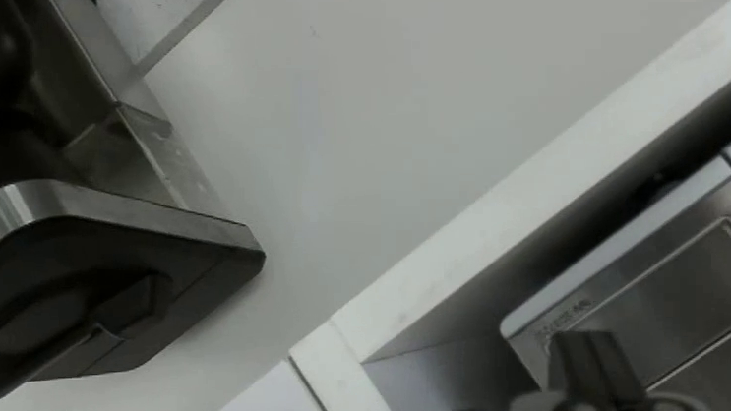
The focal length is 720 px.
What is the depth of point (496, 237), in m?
0.228
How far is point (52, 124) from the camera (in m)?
0.580
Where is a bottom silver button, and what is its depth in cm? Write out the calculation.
Location: (696, 284)
Edges: (644, 273), (695, 355)
Size in the image = sqrt((695 - 644)**2 + (355 - 273)**2) = 97 px
True size ~ 3.0 cm
Distance = focal length * true size / size in the image = 720 * 3.0 / 97 = 22.3 cm
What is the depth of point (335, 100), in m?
0.631
